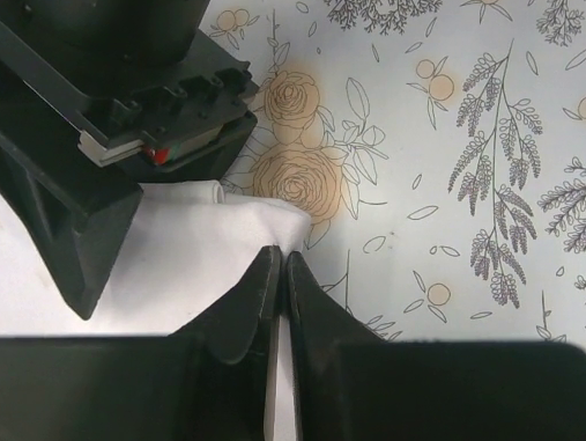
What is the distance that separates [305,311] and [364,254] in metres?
0.110

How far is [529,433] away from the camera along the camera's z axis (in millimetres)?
30

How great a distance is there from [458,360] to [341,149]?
6.91 inches

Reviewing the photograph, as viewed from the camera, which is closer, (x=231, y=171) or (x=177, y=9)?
(x=177, y=9)

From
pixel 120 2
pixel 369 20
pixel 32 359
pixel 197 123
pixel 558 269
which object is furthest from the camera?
pixel 369 20

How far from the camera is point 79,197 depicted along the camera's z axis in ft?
0.391

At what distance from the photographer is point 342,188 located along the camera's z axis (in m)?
0.202

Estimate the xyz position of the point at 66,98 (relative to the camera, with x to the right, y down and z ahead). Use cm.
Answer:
(-5.7, -3.1, 11.2)

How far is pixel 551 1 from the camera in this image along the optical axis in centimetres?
19.2

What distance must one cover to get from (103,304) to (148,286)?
23 mm

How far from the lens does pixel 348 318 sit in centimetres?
8.9

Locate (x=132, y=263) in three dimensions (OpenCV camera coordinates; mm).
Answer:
(-70, 19, 198)

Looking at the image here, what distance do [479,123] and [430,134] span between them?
0.021 metres

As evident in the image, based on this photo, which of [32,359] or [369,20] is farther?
[369,20]

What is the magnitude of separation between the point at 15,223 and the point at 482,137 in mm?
213

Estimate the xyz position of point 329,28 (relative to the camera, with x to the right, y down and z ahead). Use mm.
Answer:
(17, -89, 208)

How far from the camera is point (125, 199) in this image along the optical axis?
128mm

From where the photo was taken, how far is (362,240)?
0.199 metres

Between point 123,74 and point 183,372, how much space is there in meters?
0.111

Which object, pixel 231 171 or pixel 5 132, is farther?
pixel 231 171

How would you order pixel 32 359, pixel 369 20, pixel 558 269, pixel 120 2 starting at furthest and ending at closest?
1. pixel 369 20
2. pixel 558 269
3. pixel 120 2
4. pixel 32 359

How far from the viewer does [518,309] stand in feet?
0.611

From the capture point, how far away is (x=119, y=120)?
116mm
